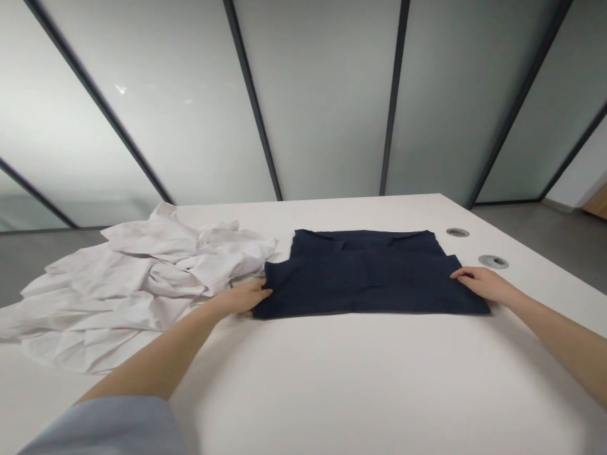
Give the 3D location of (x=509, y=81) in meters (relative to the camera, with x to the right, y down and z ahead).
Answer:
(1.390, -1.318, 1.375)

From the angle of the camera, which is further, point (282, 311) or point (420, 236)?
point (420, 236)

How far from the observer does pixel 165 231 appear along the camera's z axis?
1.816 feet

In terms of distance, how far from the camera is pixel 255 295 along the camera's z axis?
16.08 inches

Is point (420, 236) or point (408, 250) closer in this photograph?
point (408, 250)

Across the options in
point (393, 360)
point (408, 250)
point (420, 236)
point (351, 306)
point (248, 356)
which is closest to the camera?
point (393, 360)

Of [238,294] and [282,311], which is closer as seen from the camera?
[238,294]

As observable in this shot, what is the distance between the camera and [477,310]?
0.349 meters

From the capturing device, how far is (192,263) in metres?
0.466

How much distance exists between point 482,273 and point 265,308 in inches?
17.13

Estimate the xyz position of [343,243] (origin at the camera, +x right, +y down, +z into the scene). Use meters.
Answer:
(0.116, 0.061, 0.622)

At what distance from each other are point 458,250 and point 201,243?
0.650 m

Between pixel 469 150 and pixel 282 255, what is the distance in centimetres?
204.5

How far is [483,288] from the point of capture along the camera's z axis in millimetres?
349

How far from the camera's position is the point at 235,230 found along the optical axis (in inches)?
25.91

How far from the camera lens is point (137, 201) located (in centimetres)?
232.8

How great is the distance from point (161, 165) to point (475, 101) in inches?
101.94

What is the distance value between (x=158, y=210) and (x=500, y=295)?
759 millimetres

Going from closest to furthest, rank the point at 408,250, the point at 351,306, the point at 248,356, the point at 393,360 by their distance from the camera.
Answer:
1. the point at 393,360
2. the point at 248,356
3. the point at 351,306
4. the point at 408,250

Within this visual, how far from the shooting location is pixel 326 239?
65.9 cm

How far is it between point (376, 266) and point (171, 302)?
1.410ft

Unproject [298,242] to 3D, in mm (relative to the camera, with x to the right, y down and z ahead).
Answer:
(-9, 60, 666)

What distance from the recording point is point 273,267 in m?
0.553
